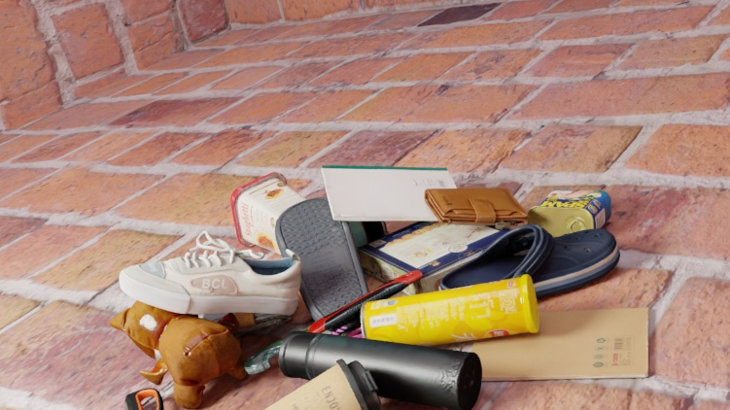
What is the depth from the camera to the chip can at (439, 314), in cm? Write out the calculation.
Edges: (361, 325), (537, 303)
Real span across the view ≈ 22.0 cm
Span in the image = √((537 − 361)² + (325 − 303)²) = 177 px
Focal length ≈ 890 px
Distance = focal length × real span / span in the image = 890 × 22.0 / 177 = 110.6 cm
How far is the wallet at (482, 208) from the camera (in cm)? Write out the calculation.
Edges: (428, 205), (521, 206)
Real span across the view ≈ 13.8 cm
Span in the image = √((521 − 428)² + (206 − 205)²) = 93 px
Distance = focal length × real span / span in the image = 890 × 13.8 / 93 = 132.1 cm
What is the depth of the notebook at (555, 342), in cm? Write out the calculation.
Edges: (471, 347), (649, 342)
Real span across the view ≈ 21.4 cm
Span in the image = √((649 − 471)² + (347 − 342)²) = 178 px
Distance = focal length × real span / span in the image = 890 × 21.4 / 178 = 107.0 cm
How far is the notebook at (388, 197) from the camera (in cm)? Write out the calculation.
Edges: (323, 184), (455, 187)
Real span across the view ≈ 20.3 cm
Span in the image = √((455 − 323)² + (187 − 184)²) = 132 px
Distance = focal length × real span / span in the image = 890 × 20.3 / 132 = 136.9 cm
